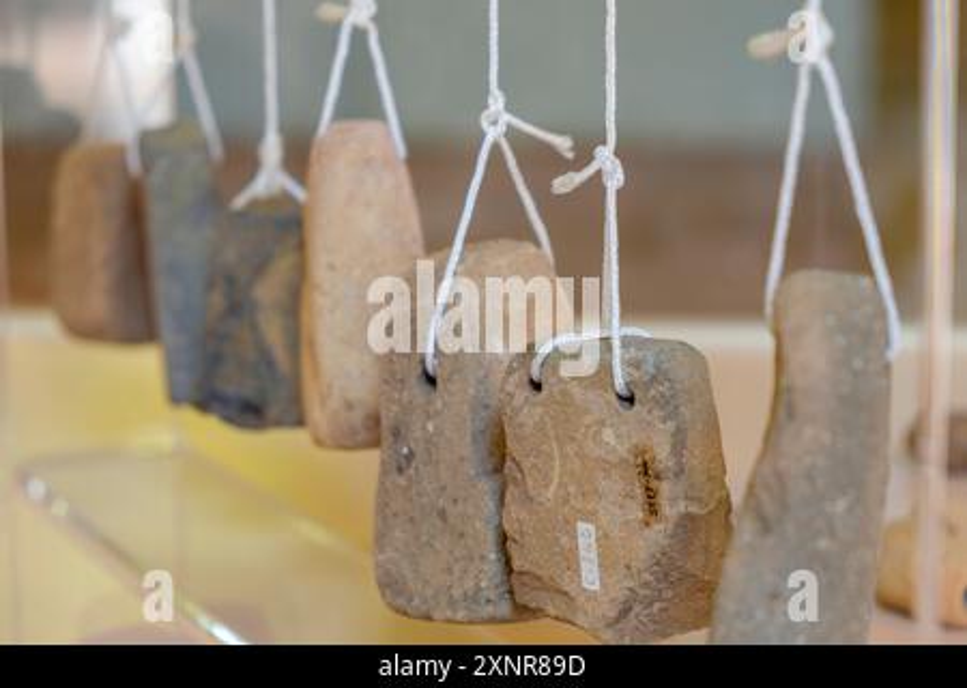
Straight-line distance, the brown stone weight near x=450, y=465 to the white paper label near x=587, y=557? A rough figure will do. roughly 0.06 m
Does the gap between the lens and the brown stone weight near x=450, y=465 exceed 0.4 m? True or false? True
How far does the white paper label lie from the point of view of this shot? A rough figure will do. The white paper label sits about 0.67 m away.
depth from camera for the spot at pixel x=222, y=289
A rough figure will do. About 0.89 m.
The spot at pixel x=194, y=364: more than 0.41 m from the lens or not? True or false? True
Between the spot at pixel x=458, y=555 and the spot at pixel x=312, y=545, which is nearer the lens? The spot at pixel x=458, y=555.
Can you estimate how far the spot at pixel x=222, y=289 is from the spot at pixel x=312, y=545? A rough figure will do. The distance is about 0.14 m.
